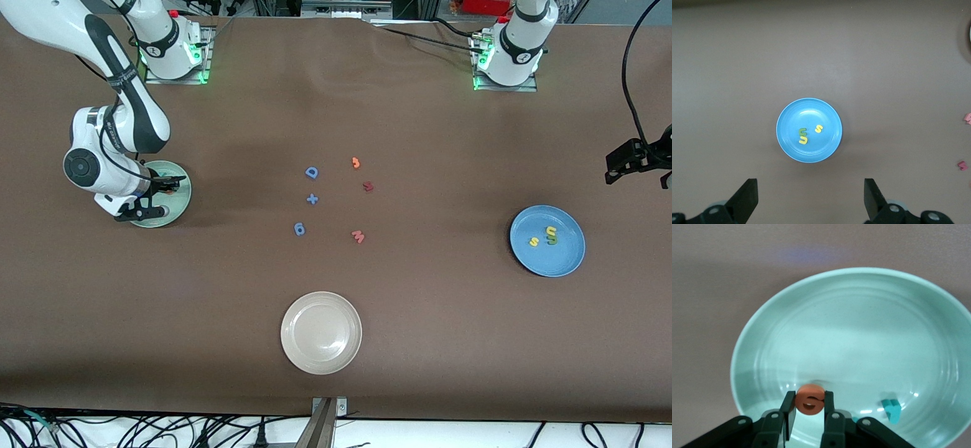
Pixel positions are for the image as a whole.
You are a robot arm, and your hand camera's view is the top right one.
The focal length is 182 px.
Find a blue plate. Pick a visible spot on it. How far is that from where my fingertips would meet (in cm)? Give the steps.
Where the fingertips would meet: at (811, 182), depth ≈ 16.4 cm
Blue plate: at (812, 112), depth ≈ 55.9 cm
Forward = object depth − fingertip depth = 55.9 − 16.4 = 39.5 cm
Right of the fingertips ≈ -2.2 cm
Down from the fingertips ≈ -6.8 cm
Distance = √(forward² + right² + down²) = √(39.5² + (-2.2)² + (-6.8)²) = 40.1 cm
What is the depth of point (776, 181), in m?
0.584
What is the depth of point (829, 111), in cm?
55.0
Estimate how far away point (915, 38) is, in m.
0.541
